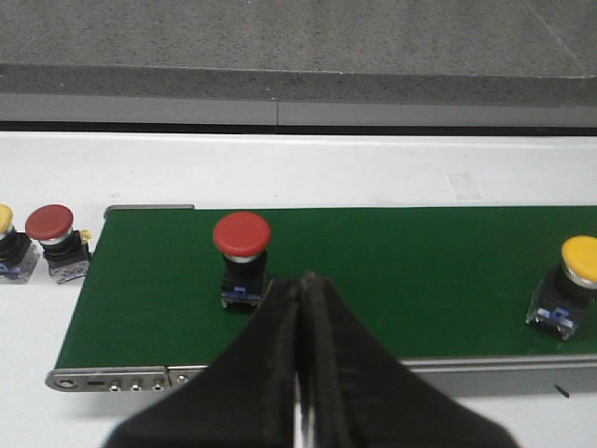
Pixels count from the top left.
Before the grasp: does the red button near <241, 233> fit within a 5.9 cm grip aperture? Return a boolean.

True

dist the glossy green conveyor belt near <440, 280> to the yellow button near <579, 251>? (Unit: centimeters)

9.9

